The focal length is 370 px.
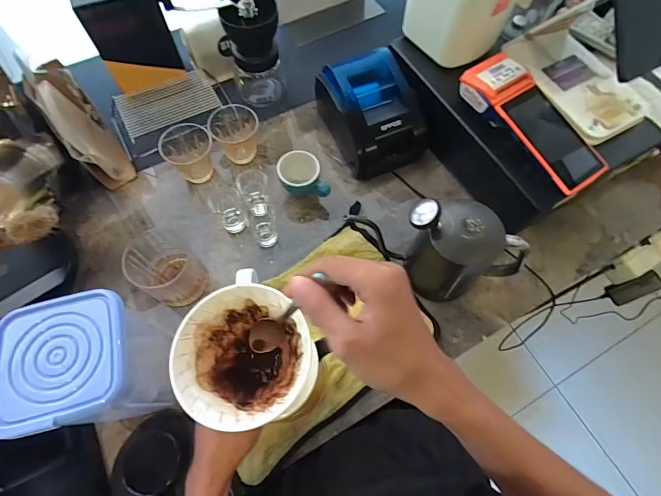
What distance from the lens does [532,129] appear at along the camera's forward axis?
28.62 inches

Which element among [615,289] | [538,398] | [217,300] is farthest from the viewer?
[538,398]

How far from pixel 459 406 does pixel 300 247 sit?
0.358 metres

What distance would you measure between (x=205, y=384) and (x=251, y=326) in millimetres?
62

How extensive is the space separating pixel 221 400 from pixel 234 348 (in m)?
0.057

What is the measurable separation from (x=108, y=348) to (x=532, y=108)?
783 millimetres

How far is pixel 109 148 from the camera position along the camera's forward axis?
587mm

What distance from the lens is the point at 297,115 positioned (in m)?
0.685

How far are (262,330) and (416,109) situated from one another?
44.2cm

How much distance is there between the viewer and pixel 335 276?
0.258m

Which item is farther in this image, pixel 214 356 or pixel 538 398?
pixel 538 398

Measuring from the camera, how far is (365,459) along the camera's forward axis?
0.395 metres

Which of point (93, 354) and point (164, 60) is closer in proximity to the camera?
point (93, 354)

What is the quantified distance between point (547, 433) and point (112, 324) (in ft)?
5.456

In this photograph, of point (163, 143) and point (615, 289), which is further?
point (615, 289)

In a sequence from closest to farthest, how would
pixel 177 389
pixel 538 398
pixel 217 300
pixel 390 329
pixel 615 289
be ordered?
pixel 390 329
pixel 177 389
pixel 217 300
pixel 615 289
pixel 538 398

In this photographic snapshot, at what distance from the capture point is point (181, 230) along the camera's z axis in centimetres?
58.9

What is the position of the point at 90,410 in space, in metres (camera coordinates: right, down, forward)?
(-0.195, 0.132, 0.302)

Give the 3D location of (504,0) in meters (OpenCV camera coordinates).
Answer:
(0.228, -0.325, 0.487)

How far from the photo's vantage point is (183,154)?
1.914 ft

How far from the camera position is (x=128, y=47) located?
599 millimetres

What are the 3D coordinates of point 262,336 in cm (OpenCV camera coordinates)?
(-6.4, 8.3, 34.6)

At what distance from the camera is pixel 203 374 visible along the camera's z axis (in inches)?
12.52
